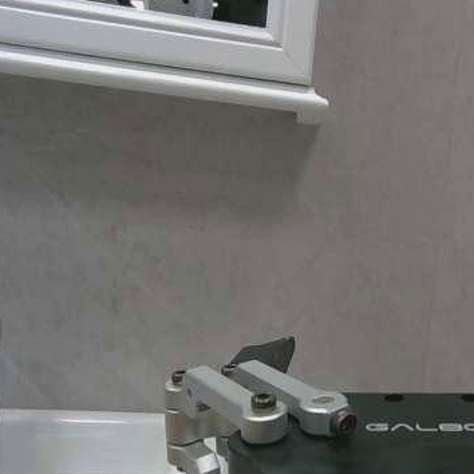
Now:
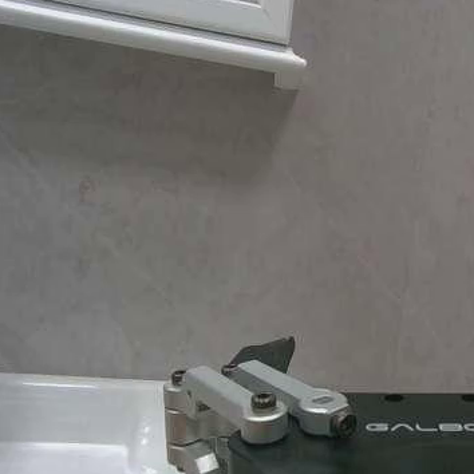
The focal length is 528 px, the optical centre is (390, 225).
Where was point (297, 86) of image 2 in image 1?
[319, 121]
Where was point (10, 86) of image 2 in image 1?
[44, 133]
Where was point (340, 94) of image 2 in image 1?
[361, 127]
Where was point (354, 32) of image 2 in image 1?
[373, 66]
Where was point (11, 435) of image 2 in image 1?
[50, 471]
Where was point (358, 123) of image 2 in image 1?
[379, 155]
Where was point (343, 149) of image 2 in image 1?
[365, 181]
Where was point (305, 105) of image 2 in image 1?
[327, 139]
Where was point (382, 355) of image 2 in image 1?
[408, 384]
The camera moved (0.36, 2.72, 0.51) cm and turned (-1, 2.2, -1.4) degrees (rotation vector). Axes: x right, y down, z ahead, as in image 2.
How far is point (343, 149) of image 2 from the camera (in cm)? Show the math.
Same point in image 1: (365, 181)
Lens distortion: small
With the camera's turn undone = (365, 181) rotated by (1, -2.2, 1.4) degrees = (346, 171)
Shift in y = 171 - 149 = 22 px
Pixels from centre = 171 - 225 = -54 px
Depth = (focal length * move down - pixels from centre * move ahead) / shift = (528 * 2.72 - (-54) * 0.51) / 22 = (1436.16 - (-27.54)) / 22 = 1463.7 / 22 = 66.5 cm
